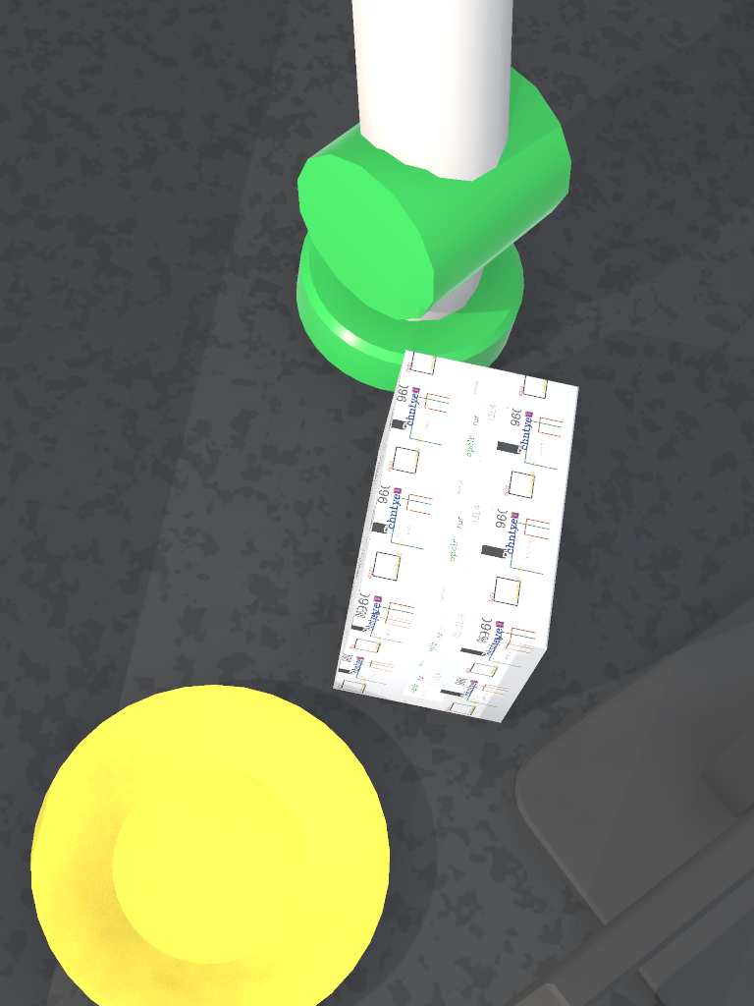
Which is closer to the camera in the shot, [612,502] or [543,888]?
[543,888]

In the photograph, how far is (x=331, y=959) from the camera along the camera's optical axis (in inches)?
25.26

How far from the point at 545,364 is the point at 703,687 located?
196 mm

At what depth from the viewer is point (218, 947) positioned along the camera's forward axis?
0.650 meters

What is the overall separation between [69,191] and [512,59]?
0.283m

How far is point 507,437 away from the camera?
674mm

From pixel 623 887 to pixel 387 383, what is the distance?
0.279 meters

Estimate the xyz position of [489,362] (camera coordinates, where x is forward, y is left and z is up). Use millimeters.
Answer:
(797, -60, 75)

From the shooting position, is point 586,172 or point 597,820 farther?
point 586,172

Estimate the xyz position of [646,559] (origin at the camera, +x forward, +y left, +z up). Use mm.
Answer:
(768, -138, -29)

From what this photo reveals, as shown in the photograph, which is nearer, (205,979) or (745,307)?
(205,979)

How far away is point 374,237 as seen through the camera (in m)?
0.703

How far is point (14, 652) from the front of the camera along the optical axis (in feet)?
2.303

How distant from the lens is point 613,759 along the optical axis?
2.315ft

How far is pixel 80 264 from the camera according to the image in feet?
2.638

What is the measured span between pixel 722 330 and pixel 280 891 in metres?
0.397

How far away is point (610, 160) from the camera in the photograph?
88.5 centimetres
